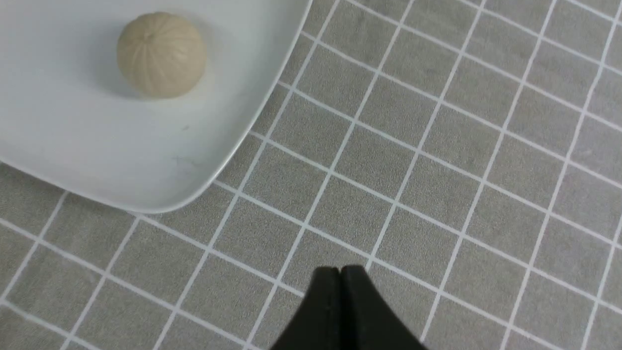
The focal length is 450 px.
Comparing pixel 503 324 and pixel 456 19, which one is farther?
pixel 456 19

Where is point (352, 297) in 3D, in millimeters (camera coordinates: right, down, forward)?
(9, 26, 95)

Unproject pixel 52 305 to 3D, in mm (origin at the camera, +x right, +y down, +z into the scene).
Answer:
(-163, 82, 288)

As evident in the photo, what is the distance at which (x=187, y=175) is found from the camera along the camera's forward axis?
0.980 feet

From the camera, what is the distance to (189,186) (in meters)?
0.29

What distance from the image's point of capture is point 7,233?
0.30 m

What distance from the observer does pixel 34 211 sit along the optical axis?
300 mm

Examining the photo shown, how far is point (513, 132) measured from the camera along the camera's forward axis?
1.051 ft

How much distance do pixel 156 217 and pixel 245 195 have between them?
6.0 centimetres

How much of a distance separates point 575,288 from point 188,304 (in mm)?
253

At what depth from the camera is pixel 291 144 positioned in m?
0.31

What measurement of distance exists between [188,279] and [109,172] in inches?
3.43

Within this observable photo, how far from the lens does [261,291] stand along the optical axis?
0.29m

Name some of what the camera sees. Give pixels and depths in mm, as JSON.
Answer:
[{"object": "plate", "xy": [92, 161], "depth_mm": 301}, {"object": "beige bun", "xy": [160, 54], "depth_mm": 273}]

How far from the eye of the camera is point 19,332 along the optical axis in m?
0.29

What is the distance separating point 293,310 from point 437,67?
0.20 m
